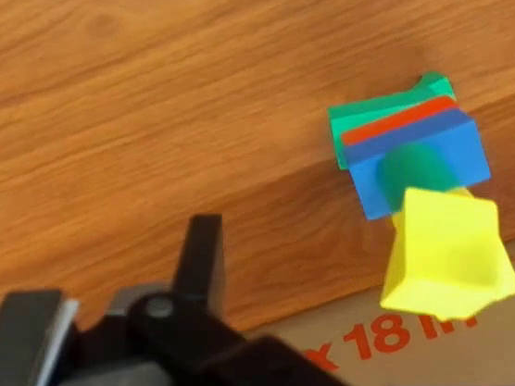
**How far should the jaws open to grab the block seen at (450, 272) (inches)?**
The block seen at (450, 272): about 1.5 in.

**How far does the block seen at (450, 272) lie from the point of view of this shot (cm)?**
Close to 21.7 cm.

